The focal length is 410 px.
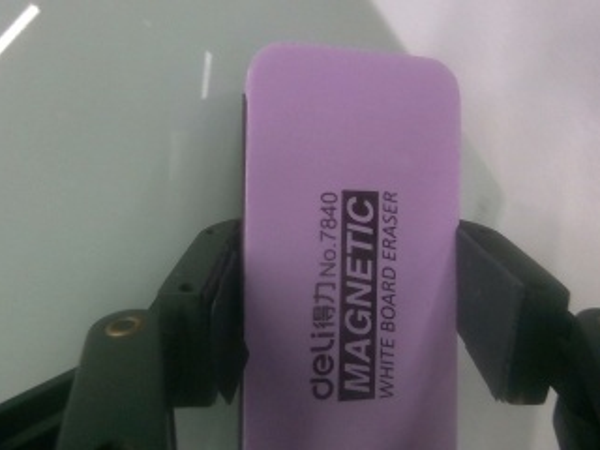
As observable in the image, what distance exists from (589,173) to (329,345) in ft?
0.60

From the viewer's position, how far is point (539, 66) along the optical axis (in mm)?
239

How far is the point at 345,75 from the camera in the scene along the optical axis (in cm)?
8.1

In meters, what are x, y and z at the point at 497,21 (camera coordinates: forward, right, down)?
(0.271, 0.134, -0.137)

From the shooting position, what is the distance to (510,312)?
0.221 feet

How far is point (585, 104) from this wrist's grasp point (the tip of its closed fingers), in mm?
188

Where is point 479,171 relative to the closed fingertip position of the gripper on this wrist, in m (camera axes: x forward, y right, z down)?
(0.105, 0.085, -0.036)

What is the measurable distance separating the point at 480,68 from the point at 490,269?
226 mm

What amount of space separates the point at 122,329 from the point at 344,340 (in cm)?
3.9

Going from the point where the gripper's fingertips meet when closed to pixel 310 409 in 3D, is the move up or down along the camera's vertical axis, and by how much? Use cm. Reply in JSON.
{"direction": "down", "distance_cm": 2.8}

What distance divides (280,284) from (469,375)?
12.8cm

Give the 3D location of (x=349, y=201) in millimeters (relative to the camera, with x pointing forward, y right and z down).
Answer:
(80, 10, -5)

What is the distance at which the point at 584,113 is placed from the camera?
21.2 centimetres

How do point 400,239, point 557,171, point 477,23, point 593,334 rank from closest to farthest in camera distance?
point 593,334, point 400,239, point 557,171, point 477,23

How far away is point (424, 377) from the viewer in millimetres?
81

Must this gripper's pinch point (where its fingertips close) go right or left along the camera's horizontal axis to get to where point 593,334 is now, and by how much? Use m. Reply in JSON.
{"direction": "right", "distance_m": 0.033}

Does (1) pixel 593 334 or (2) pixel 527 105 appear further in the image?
(2) pixel 527 105

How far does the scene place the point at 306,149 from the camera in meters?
0.08

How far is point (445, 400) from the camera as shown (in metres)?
0.08

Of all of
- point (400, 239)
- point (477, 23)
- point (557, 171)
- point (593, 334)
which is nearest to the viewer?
point (593, 334)

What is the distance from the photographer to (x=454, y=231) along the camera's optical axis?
0.09 metres

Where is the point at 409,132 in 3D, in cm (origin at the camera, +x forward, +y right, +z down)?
(8.3, 2.2, -1.9)

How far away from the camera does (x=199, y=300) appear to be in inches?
2.56

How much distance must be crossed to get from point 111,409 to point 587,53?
0.29 meters

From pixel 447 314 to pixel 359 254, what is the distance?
23mm

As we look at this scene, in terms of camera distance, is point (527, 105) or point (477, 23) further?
point (477, 23)

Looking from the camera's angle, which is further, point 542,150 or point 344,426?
point 542,150
